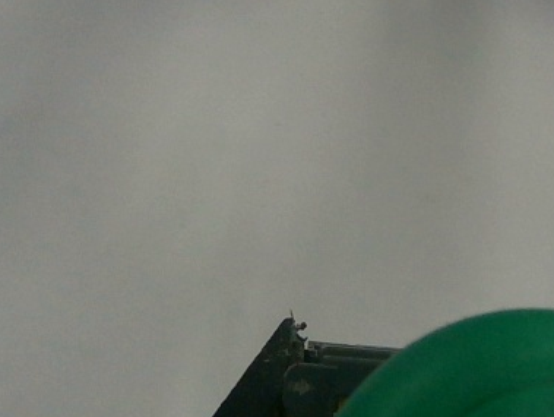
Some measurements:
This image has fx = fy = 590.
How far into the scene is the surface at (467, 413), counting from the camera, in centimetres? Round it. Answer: 6 centimetres
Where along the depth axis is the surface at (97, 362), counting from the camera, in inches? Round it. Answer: 10 inches
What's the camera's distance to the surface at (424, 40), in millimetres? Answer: 417 millimetres
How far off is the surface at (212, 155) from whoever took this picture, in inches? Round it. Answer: 13 inches
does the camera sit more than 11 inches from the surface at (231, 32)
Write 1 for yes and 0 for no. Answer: 1
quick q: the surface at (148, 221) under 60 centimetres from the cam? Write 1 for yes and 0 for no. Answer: 1
